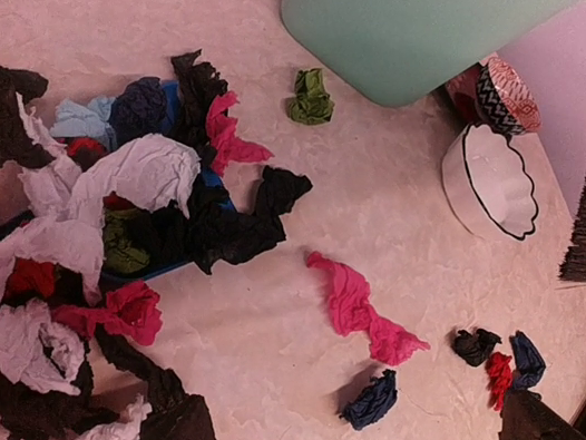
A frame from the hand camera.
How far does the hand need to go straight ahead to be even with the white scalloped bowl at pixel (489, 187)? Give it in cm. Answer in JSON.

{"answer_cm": 36.5}

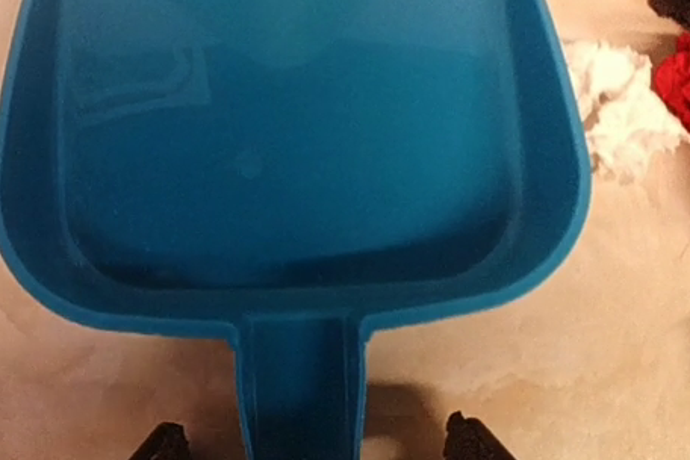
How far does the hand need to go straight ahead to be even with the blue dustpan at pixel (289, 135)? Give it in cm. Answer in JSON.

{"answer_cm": 4.4}

